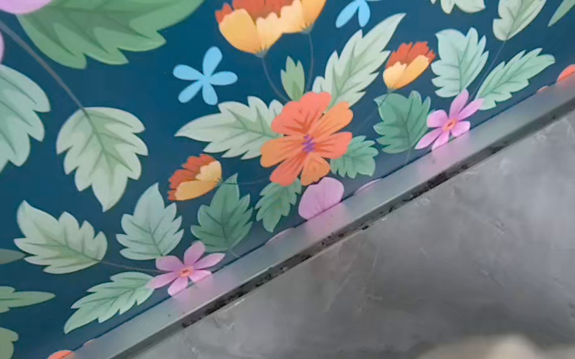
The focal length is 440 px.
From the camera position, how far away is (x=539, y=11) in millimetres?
326

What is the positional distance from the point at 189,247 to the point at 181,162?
0.085 m

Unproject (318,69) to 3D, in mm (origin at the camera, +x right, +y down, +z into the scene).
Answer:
(18, -61, 270)

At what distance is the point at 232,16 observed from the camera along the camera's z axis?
0.731 ft

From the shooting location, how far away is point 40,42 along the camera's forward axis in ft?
0.625

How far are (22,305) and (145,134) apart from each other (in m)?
0.153

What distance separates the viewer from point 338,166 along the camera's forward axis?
1.131ft

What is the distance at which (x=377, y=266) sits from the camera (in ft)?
1.082

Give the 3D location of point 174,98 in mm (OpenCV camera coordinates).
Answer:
(-60, -39, 240)

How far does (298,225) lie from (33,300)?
20.3cm

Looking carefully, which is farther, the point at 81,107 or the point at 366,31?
the point at 366,31

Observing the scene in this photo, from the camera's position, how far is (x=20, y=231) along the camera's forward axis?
253 mm

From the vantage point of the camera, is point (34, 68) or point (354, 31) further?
point (354, 31)

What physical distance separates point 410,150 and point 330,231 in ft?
0.309

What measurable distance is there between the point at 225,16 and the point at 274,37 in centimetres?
3.1

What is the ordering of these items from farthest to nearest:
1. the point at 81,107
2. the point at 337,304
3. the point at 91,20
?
the point at 337,304 > the point at 81,107 > the point at 91,20

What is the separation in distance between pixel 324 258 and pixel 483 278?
0.117 meters

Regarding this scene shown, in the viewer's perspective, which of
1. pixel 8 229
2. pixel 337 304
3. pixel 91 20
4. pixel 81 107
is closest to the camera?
pixel 91 20

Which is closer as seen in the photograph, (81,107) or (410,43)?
(81,107)

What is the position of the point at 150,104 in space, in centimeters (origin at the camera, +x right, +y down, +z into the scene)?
(-7.2, -3.6, 23.5)

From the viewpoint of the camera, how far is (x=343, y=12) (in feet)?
0.822

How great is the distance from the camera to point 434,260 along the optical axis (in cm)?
32.5

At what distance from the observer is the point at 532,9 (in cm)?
32.0
